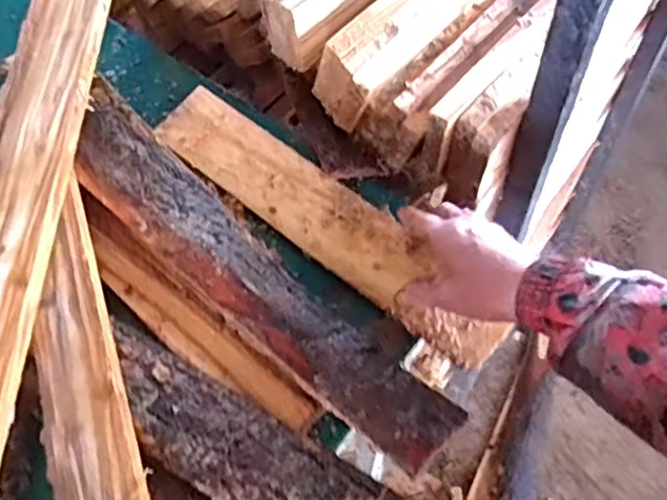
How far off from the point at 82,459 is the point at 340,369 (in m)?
0.194

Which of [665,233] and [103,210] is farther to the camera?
[665,233]

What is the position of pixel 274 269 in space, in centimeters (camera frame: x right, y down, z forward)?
(-5.0, 1.6, 55.0)

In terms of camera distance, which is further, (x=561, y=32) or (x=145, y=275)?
(x=145, y=275)

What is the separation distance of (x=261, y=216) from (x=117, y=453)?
0.782 ft

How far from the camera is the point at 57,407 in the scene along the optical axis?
487mm

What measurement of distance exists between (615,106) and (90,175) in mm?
827

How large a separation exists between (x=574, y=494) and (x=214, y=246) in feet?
3.578

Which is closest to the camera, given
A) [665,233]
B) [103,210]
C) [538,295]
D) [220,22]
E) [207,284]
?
[538,295]

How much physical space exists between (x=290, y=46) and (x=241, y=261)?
0.226 metres

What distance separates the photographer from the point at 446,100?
0.555 meters

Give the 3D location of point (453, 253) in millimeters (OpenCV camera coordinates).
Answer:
(90, 3, 489)

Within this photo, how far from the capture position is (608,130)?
43.04 inches

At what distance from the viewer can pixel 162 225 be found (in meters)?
0.565

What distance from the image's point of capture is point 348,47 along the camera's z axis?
57.4 centimetres

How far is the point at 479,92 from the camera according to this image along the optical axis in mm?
562

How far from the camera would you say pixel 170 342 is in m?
0.534

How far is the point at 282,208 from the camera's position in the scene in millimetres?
600

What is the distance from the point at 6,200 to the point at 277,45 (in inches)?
11.51

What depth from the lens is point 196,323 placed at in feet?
1.777

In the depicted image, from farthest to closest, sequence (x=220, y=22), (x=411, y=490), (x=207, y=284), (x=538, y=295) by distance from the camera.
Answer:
(x=411, y=490) → (x=220, y=22) → (x=207, y=284) → (x=538, y=295)

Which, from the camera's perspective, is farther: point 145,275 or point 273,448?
point 145,275

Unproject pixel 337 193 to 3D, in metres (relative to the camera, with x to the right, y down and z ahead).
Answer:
(0.004, -0.052, 0.603)
